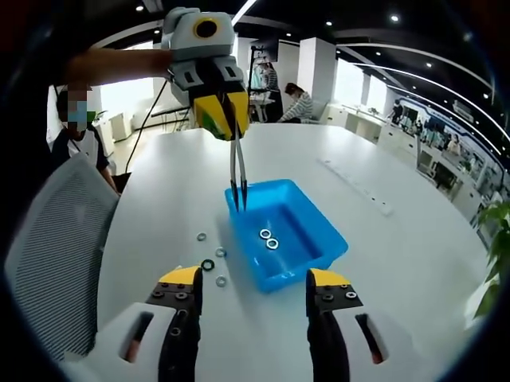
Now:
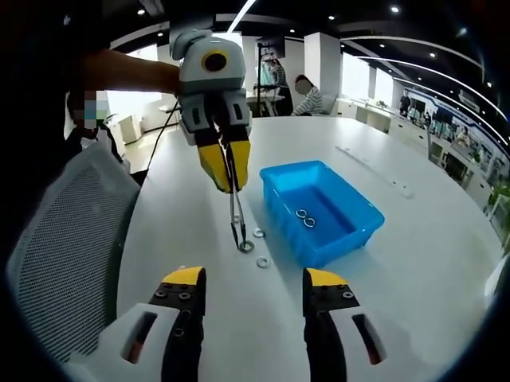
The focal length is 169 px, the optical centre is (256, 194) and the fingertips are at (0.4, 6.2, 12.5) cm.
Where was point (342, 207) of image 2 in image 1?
[309, 229]
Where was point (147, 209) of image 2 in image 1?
[126, 216]
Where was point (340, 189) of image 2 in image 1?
[307, 211]
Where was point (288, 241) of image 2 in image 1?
[248, 262]
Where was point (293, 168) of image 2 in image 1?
[261, 187]
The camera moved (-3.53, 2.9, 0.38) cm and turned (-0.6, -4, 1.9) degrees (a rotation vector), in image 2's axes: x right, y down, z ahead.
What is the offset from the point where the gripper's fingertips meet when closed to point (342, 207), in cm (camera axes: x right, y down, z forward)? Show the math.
Same point in image 1: (309, 229)
Lens distortion: too large to triangulate
Depth by eye ~ 24.7 cm
Right of the camera ~ 13.9 cm
Down from the camera ~ 2.0 cm
Offset = (right, down, depth) - fingertips = (13.9, 2.0, 24.7) - (0.4, 6.2, 12.5) = (13.5, -4.2, 12.2) cm
Between the fingers? no
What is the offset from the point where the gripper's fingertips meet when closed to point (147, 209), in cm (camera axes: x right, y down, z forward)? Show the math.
Same point in image 1: (126, 216)
Lens distortion: too large to triangulate
Depth by eye ~ 26.8 cm
Right of the camera ~ -20.5 cm
Down from the camera ~ 2.8 cm
Offset = (right, down, depth) - fingertips = (-20.5, 2.8, 26.8) - (0.4, 6.2, 12.5) = (-20.9, -3.4, 14.3) cm
Between the fingers? no
